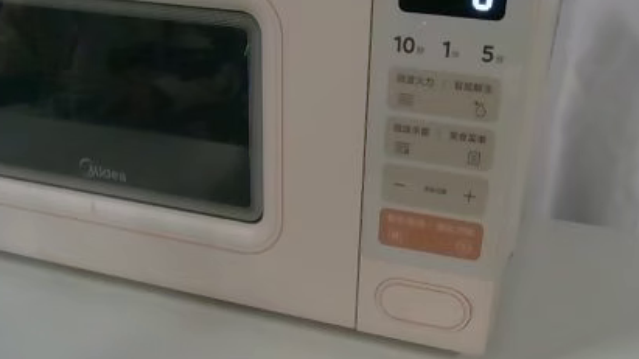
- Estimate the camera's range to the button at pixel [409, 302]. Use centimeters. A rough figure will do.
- Around 36 cm.
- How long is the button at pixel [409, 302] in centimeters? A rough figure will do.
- Around 6 cm.
